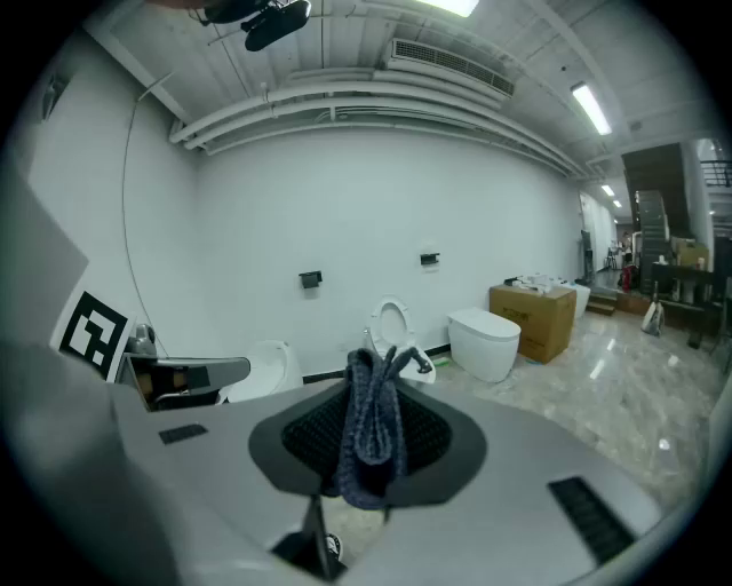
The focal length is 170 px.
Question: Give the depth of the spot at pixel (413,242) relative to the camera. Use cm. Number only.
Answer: 161.6

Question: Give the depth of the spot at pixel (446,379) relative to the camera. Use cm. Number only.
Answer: 139.9

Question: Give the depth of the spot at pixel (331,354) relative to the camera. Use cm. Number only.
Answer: 162.8

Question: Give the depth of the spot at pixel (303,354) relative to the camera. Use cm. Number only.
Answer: 158.2

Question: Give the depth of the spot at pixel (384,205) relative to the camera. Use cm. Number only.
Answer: 152.6

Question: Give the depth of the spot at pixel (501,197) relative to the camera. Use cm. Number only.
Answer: 171.5

